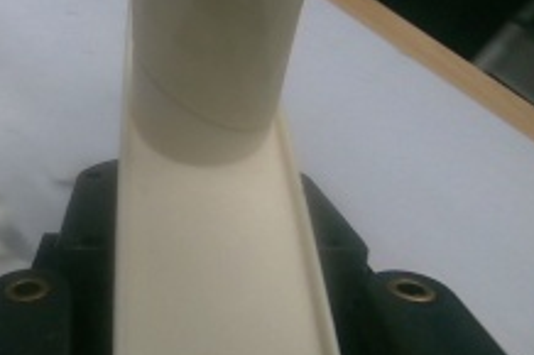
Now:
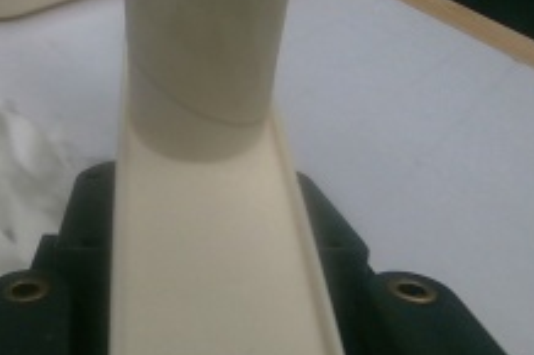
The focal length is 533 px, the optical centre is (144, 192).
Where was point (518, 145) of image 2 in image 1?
[388, 138]
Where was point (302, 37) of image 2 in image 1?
hidden
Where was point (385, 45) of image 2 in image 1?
hidden
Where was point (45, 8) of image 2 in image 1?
out of view
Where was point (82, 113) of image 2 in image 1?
out of view
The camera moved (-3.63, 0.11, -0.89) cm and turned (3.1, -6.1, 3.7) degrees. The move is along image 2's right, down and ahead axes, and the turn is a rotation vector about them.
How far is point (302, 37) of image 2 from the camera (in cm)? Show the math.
In image 1: hidden, so can't triangulate
Depth by eye ≈ 29.1 cm
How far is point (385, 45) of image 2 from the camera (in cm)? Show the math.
In image 1: hidden, so can't triangulate
Depth by eye ≈ 30.3 cm
